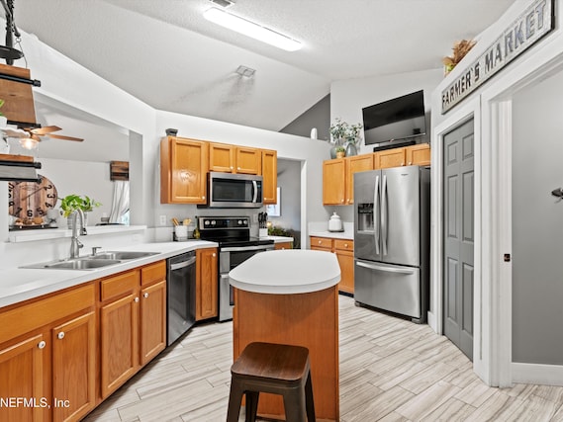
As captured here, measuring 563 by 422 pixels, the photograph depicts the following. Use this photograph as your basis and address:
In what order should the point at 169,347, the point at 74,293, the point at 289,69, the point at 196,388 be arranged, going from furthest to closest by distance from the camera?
the point at 289,69
the point at 169,347
the point at 196,388
the point at 74,293

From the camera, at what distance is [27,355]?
1441 mm

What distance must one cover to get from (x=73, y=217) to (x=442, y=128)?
3296 millimetres

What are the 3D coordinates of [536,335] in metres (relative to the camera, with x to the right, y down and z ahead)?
(1.81, 0.88, 2.33)

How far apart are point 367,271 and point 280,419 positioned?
2462mm

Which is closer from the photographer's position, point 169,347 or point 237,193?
point 169,347

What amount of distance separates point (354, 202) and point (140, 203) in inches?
102

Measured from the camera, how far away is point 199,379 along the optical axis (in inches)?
94.1

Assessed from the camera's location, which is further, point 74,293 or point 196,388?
point 196,388

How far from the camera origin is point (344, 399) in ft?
6.97

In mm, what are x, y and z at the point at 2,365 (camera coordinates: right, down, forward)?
(-1157, 639, 1331)

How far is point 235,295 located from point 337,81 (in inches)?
182

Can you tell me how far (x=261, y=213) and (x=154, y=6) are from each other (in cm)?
272

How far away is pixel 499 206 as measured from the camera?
2276 millimetres

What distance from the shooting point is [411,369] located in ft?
8.33

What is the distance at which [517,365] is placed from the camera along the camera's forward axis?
234cm

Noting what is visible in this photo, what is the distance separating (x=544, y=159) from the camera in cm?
234

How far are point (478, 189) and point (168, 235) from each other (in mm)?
3168

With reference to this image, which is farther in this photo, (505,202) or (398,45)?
(398,45)

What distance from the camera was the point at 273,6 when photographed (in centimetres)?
322

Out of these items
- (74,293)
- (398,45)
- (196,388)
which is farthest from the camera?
(398,45)

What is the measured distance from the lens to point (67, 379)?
1.68 metres

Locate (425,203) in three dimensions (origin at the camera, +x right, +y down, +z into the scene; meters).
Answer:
(1.60, -0.09, 3.62)
